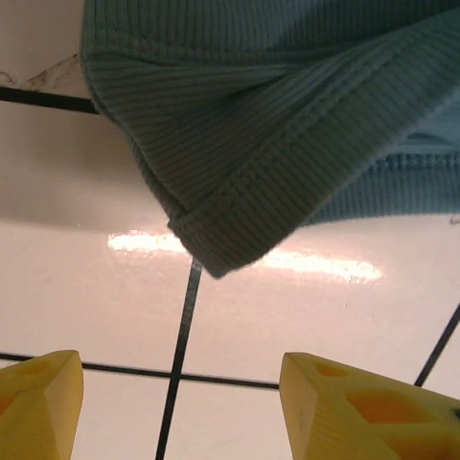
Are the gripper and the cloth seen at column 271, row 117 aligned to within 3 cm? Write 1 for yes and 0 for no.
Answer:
0
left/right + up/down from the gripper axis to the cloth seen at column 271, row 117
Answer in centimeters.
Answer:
Right 2.2 cm; up 5.6 cm.
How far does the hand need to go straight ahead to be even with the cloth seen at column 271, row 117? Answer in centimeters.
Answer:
2.6 cm.
